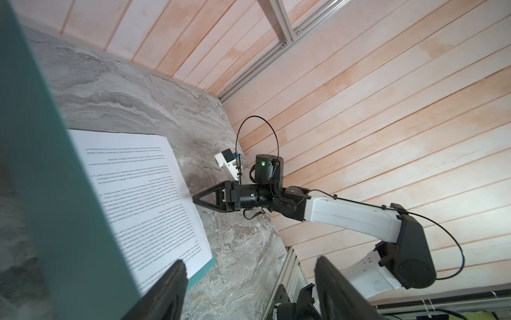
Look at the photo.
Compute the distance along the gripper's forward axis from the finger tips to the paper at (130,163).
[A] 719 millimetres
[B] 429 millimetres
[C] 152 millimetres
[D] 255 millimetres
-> D
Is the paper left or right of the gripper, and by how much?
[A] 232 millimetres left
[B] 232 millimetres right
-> A
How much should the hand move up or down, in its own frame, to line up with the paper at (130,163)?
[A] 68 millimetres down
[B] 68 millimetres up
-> A
